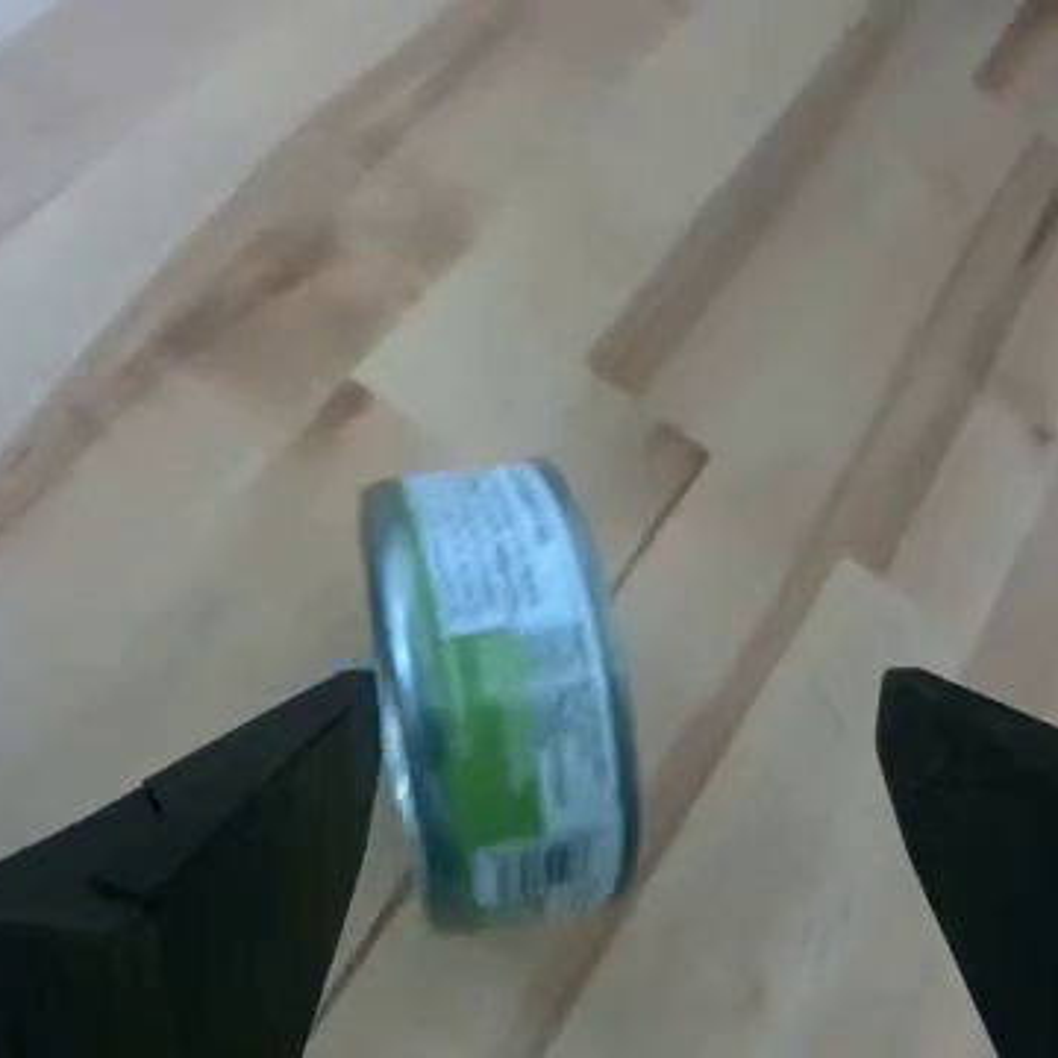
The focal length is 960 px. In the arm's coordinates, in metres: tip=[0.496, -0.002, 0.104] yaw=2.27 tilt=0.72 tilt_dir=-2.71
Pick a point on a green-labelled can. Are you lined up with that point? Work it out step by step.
Green-labelled can: at (495, 686)
Where the gripper would land if it went straight down: (566, 744)
Offset right in the picture ≈ -0.011 m
Offset up in the picture ≈ 0.008 m
Picture right, in the arm's axes = (cos(yaw), sin(yaw)) = (cos(2.27), sin(2.27)) = (-0.644, 0.765)
Picture up, in the arm's axes = (-sin(yaw), cos(yaw)) = (-0.765, -0.644)
Move = offset right × picture right + offset up × picture up = -0.011 × (-0.644, 0.765) + 0.008 × (-0.765, -0.644) = (0.001, -0.014) m
Goal = tip + move = (0.496, -0.002) + (0.001, -0.014) = (0.497, -0.016) m
Length of the move = √(0.001² + (-0.014)²) = 0.014 m
Lined up (within 0.02 m)? 0.014 < 0.02, so yes
